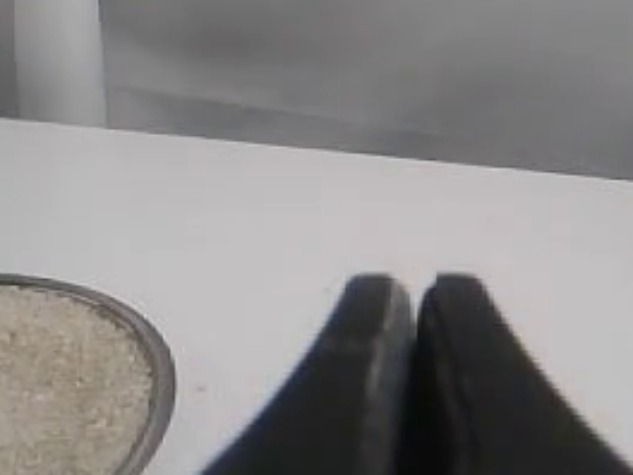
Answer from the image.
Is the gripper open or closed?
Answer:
Closed, or very nearly
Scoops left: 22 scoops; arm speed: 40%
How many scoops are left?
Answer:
There are 22 scoops left.
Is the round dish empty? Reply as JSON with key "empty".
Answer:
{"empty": false}
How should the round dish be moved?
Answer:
Slowly, keeping it level
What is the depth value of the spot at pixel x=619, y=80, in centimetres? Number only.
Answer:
81.3
